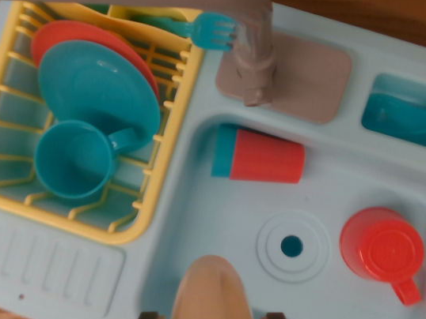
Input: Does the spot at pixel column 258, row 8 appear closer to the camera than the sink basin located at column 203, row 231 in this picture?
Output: Yes
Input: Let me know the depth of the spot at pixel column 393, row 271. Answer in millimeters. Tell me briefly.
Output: Looks like 345 mm.
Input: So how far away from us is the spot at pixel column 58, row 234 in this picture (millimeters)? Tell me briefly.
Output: Estimated at 348 mm.
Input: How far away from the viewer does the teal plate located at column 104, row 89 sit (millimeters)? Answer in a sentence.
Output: That's 371 mm.
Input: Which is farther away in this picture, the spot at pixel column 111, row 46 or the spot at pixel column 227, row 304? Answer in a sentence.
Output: I'd go with the spot at pixel column 111, row 46.
